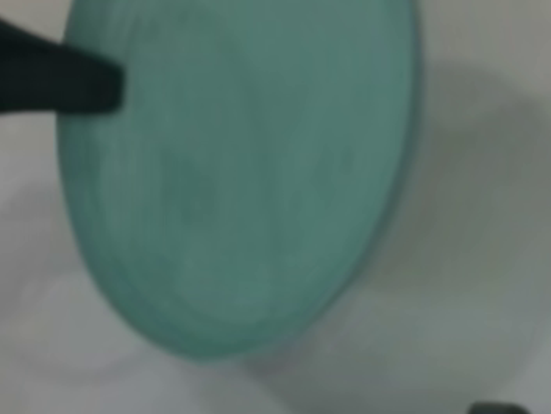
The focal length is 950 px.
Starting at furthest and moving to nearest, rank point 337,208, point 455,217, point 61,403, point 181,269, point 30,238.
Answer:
point 30,238, point 61,403, point 455,217, point 181,269, point 337,208

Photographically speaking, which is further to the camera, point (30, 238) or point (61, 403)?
point (30, 238)

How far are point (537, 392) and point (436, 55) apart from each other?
201 millimetres

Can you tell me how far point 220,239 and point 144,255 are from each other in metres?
0.042

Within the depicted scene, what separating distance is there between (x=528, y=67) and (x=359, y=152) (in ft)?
0.536

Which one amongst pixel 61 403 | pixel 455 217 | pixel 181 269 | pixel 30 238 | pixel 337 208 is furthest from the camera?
pixel 30 238

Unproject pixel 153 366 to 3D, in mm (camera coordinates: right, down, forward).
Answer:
(-67, 88, 520)

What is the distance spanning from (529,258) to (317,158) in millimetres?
120

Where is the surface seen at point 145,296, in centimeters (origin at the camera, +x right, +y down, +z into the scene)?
(-5.5, 3.8, 40.6)

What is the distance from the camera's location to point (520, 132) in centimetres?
45.9

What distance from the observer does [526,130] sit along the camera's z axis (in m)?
0.458

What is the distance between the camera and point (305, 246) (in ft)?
1.196

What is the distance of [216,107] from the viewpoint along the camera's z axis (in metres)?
0.408

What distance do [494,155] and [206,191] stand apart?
14.7cm

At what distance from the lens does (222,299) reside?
0.383m

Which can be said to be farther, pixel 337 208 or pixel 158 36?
pixel 158 36

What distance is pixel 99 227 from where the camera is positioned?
435 millimetres

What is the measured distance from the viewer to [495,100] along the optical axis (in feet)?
1.563

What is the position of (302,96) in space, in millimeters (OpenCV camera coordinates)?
(10, -44, 376)

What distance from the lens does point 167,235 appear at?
0.414m

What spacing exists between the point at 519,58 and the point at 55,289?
31.3 cm

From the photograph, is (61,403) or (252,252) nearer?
(252,252)

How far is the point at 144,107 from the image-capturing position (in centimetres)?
43.4
